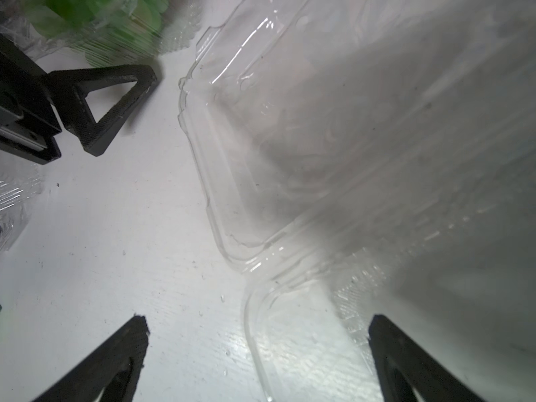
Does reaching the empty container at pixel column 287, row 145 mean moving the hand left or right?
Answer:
Right
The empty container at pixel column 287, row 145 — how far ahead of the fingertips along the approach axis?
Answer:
7.4 centimeters
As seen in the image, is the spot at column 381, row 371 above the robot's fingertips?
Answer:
No
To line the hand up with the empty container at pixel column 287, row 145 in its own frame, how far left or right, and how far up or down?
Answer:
Right 1.7 centimeters and up 5.3 centimeters
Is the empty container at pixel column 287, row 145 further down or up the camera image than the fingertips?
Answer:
Up
